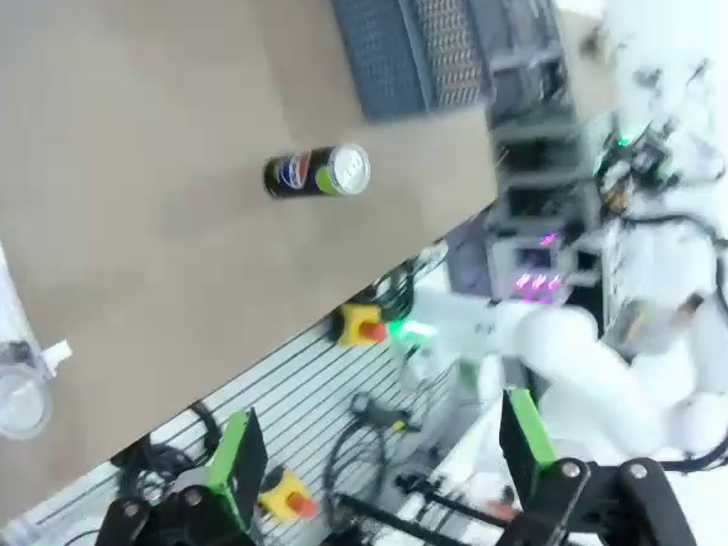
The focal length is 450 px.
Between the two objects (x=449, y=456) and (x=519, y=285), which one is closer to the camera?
(x=449, y=456)

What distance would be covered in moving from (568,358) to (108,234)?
2.318 feet

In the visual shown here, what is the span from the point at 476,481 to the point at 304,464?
1.760 feet

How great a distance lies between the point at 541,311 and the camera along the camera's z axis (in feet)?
2.497

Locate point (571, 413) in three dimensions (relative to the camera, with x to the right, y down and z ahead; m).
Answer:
(0.379, 0.257, 0.731)

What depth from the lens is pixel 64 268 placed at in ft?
1.259

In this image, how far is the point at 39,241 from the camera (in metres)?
0.363

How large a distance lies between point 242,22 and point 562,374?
73.4 centimetres

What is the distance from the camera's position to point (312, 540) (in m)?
0.843

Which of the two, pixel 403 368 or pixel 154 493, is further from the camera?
pixel 403 368

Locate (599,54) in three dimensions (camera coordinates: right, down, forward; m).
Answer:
(1.284, -1.188, 1.999)

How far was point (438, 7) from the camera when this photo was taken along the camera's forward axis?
0.604 metres

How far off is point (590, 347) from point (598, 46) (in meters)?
2.061

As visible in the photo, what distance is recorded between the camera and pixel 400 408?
1.012 meters

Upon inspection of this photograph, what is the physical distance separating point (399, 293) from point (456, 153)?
320 mm

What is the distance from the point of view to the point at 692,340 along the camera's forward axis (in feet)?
2.130

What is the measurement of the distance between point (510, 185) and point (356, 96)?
1954mm

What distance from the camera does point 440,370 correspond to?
1.008 m

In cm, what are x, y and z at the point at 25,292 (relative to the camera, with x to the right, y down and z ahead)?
(-33.5, 1.9, 35.3)

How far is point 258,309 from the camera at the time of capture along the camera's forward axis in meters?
0.566

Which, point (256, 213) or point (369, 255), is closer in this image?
point (256, 213)

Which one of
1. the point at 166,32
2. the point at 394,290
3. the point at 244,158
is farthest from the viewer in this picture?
the point at 394,290

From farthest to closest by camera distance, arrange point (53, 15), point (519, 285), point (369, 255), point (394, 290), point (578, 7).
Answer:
point (519, 285), point (578, 7), point (394, 290), point (369, 255), point (53, 15)
